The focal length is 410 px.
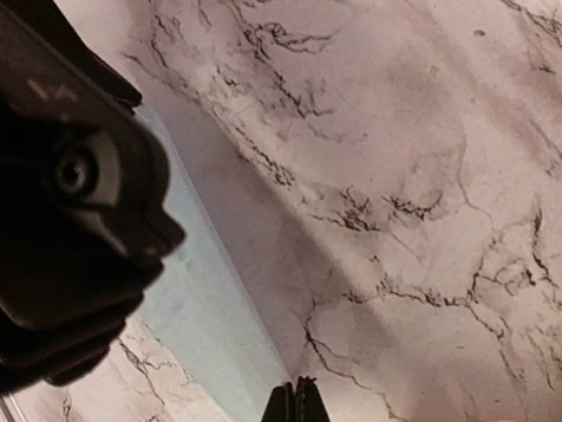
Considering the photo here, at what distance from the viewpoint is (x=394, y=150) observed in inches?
5.72

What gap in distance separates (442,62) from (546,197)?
67mm

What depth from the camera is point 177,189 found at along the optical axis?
158 millimetres

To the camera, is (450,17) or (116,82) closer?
(116,82)

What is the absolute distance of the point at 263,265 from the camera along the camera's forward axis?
0.490ft

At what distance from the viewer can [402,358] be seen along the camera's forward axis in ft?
0.452

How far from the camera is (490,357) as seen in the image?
132mm

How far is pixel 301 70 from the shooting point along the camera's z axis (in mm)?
154

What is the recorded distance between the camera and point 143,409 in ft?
0.499

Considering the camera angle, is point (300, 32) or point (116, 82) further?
point (300, 32)

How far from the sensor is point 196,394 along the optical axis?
14.9 cm

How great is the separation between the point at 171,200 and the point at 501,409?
154 mm

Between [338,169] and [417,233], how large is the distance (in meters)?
0.037

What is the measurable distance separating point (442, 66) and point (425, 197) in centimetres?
5.3

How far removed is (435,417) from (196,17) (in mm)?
192

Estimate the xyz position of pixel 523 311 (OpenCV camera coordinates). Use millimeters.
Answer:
(91, 38, 131)

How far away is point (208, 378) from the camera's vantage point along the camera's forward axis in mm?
148

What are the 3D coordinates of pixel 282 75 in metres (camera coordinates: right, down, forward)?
(0.001, -0.054, 0.155)

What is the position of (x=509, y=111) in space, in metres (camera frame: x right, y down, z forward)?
(0.089, -0.038, 0.139)

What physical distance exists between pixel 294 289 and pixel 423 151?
6.9 centimetres
